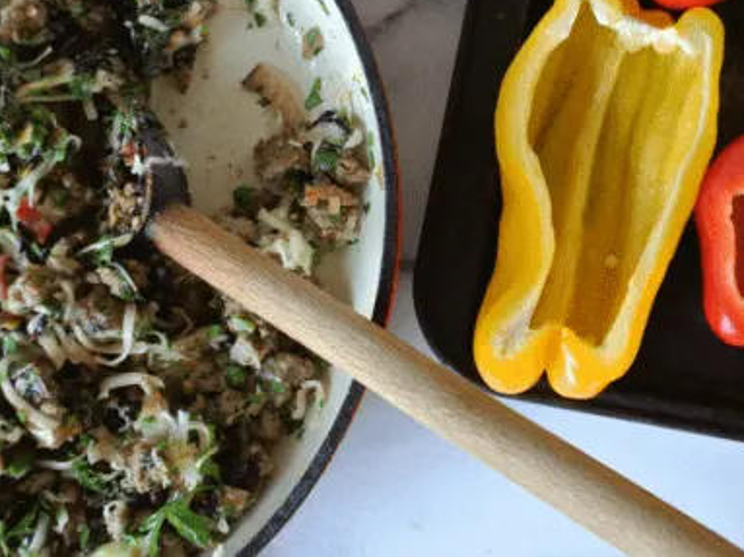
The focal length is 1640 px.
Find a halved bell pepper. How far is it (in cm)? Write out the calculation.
Pixel: (591, 183)
Endpoints: (533, 385), (638, 4)
Span in pixels = sqrt((638 - 533)^2 + (385 - 4)^2) = 395 px
True span: about 11.6 cm
Distance = focal length * true span / span in pixels = 1640 * 11.6 / 395 = 48.2 cm
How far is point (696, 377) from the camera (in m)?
0.50
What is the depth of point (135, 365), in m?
0.47
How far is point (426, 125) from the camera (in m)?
0.52
